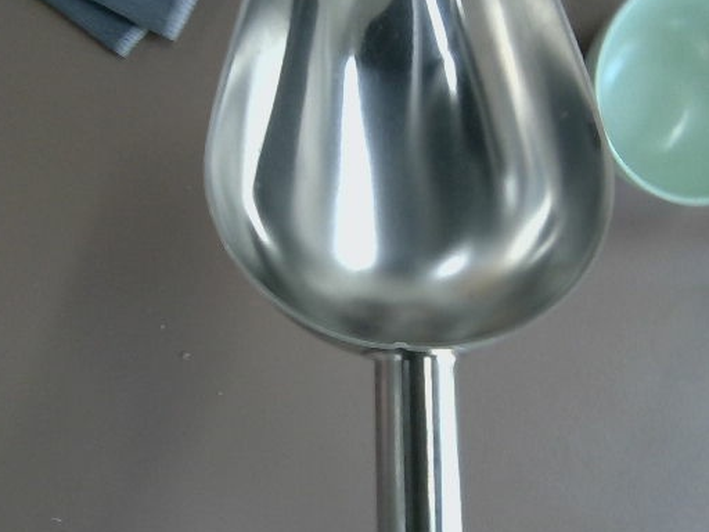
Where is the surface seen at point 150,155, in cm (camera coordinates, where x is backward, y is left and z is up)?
(-37.0, 11.7, 6.3)

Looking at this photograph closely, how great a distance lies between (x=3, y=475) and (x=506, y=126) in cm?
37.0

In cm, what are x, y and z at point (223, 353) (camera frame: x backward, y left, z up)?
(-39.0, 8.0, -5.4)

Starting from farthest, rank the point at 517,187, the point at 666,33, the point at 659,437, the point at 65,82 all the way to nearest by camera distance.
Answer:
the point at 659,437, the point at 666,33, the point at 65,82, the point at 517,187

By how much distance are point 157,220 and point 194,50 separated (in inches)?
3.91

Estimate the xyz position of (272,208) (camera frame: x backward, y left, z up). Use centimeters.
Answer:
(-14.5, 1.9, 1.3)

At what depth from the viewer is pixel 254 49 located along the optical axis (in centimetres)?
15.8

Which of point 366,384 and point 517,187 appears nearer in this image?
point 517,187

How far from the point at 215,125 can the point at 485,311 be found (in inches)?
3.01

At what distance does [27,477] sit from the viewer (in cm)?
38.3

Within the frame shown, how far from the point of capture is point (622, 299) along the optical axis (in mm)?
423

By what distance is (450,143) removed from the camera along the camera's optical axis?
0.149 meters

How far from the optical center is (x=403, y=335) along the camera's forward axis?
0.446ft

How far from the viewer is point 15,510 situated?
0.384 meters

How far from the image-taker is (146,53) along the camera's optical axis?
0.361 meters

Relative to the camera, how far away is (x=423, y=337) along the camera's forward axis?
13.6 cm

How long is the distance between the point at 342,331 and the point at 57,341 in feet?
0.968

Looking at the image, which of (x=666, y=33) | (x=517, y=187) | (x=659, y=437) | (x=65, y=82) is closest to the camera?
(x=517, y=187)

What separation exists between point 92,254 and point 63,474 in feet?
0.443

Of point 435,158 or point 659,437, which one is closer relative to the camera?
point 435,158

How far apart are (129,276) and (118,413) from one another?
3.29 inches

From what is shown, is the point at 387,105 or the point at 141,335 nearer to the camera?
the point at 387,105

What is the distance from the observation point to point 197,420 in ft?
1.289
